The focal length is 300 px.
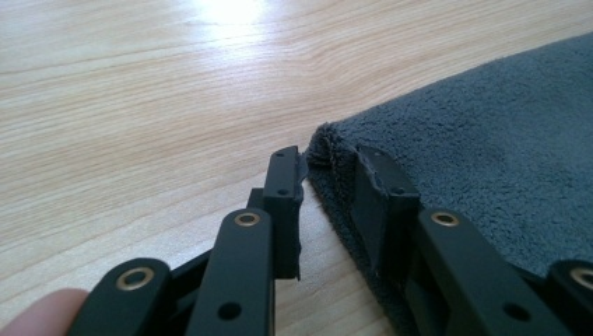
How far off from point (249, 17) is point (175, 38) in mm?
42

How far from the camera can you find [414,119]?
4.28 inches

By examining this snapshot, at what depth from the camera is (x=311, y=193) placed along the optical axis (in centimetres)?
10.5

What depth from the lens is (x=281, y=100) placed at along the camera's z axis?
0.143 meters

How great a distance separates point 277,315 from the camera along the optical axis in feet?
0.329

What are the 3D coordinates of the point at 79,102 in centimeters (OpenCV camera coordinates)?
(-9.8, -2.9, 13.6)

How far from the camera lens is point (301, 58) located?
6.17 inches

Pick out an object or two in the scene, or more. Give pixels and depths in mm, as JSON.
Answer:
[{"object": "cloth", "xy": [490, 140], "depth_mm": 120}]

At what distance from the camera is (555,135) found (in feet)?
0.415

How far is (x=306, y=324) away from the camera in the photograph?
0.100 meters

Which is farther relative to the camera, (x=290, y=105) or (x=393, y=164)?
(x=290, y=105)

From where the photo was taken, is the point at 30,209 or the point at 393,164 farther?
the point at 30,209

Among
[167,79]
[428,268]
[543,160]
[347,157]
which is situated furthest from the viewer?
[167,79]

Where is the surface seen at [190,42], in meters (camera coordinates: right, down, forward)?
(-0.055, -0.065, 0.158)

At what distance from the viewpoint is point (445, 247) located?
2.46 inches

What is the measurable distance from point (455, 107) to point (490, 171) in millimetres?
28

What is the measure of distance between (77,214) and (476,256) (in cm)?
12.8

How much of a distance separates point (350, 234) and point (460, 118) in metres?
0.061
